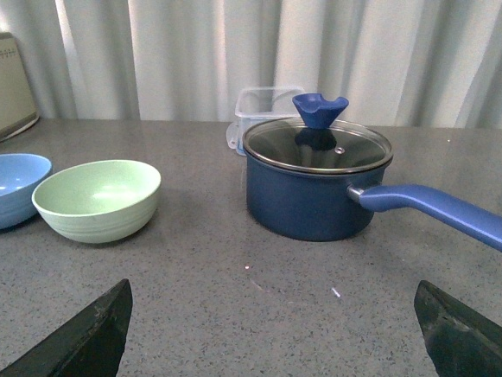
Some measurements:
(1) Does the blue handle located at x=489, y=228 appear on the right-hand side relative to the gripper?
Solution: yes
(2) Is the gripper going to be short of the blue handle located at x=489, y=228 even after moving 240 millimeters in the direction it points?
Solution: no
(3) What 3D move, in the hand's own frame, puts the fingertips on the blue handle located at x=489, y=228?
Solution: 167 millimeters to the right / 60 millimeters down / 125 millimeters forward
